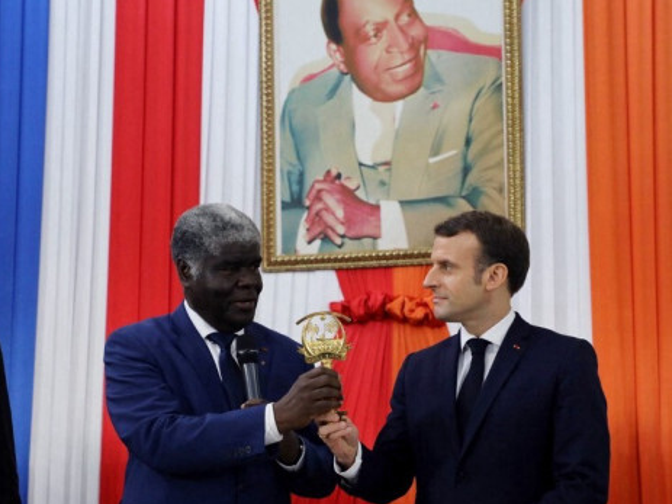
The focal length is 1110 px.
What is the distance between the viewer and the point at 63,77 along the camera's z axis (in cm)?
555

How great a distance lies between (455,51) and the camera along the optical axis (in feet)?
17.3

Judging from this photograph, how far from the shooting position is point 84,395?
5.33 meters

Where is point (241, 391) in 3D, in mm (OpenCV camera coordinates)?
(-287, 424, 3371)

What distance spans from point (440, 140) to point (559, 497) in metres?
2.34

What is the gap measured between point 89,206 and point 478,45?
6.72 feet

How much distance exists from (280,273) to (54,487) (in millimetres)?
1490

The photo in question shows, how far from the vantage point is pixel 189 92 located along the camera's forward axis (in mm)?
5462

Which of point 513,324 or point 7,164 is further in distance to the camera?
point 7,164

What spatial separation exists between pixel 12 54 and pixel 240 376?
291 cm

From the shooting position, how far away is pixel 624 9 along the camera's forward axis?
5.18 metres

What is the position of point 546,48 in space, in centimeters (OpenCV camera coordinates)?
(99, -96, 526)

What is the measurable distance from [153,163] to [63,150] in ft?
1.57

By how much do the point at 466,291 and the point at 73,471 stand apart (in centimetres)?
252

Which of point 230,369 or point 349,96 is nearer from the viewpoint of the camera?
point 230,369

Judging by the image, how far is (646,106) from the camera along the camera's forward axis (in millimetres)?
5069

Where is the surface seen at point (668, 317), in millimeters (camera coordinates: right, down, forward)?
(1463, 288, 4933)

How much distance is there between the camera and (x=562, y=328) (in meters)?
5.07

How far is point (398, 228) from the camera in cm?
525

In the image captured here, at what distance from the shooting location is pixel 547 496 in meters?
3.32
